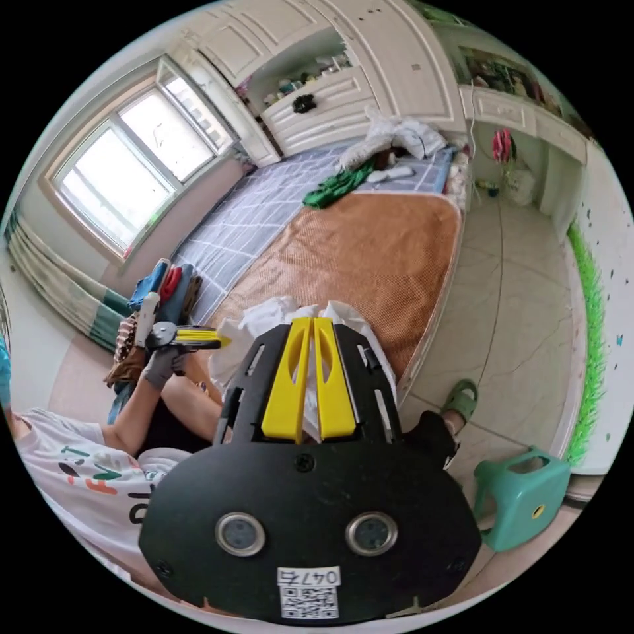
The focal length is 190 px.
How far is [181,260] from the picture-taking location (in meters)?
1.670

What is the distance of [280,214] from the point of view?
107.0cm

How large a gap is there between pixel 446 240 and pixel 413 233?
4.78 inches

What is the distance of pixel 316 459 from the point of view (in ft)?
0.153

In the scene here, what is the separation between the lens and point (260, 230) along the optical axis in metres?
1.069

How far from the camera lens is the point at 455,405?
28.49 inches

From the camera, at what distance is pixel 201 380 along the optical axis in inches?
26.00

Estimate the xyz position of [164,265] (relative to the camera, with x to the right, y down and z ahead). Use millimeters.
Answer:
(-911, -339, 844)

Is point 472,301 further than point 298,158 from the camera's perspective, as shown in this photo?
No

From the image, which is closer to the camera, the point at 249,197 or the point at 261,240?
the point at 261,240

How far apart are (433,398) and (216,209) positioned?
306.1 centimetres

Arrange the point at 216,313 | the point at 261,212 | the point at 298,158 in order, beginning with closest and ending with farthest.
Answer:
the point at 216,313, the point at 261,212, the point at 298,158

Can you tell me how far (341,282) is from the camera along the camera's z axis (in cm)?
60.1

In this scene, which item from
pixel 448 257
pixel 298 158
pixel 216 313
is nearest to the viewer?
pixel 448 257

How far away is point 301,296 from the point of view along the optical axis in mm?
649

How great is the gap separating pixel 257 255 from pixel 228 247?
0.437 m

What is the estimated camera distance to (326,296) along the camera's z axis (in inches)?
23.52

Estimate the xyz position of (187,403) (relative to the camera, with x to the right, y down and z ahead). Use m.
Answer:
(-0.451, 0.272, 0.508)

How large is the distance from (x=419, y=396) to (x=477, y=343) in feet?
1.552

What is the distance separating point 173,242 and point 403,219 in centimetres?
271.6

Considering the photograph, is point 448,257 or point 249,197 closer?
point 448,257

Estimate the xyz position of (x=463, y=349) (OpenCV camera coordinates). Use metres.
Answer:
(0.840, 0.149, 0.886)

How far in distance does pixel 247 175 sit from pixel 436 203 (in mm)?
2856
